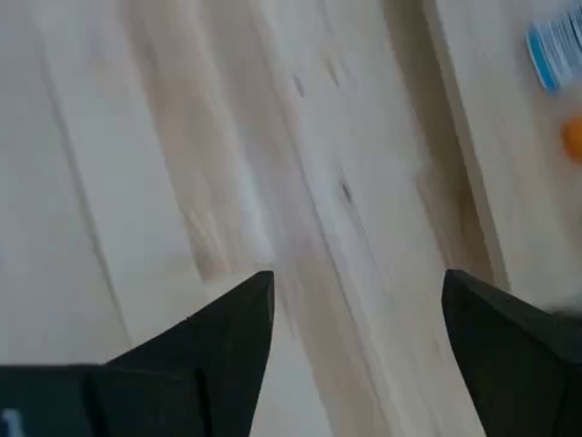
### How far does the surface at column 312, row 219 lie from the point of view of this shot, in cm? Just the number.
25.0

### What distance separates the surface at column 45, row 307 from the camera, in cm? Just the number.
20.8

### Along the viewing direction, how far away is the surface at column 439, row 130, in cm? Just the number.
28.5

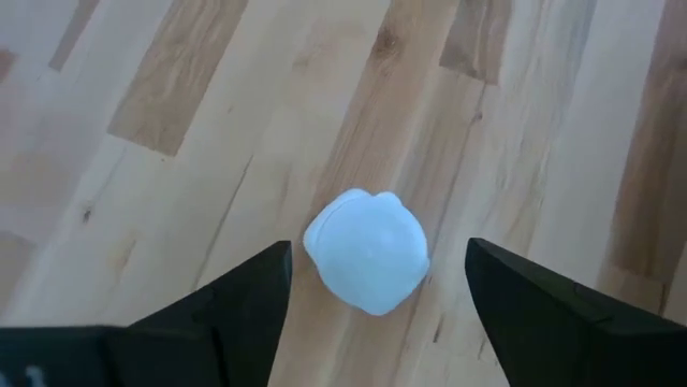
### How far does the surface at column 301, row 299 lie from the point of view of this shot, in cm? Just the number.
19.9

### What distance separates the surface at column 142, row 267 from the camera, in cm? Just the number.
19.9

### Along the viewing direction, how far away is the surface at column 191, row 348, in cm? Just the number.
5.3

